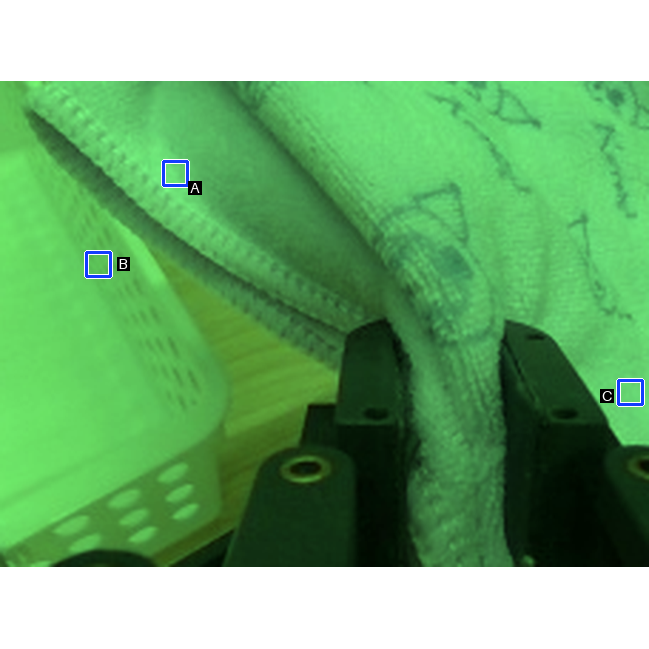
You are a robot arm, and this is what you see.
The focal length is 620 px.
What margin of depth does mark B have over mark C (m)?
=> 0.149 meters
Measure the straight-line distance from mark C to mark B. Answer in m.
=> 0.228 meters
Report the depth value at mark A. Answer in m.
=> 0.098 meters
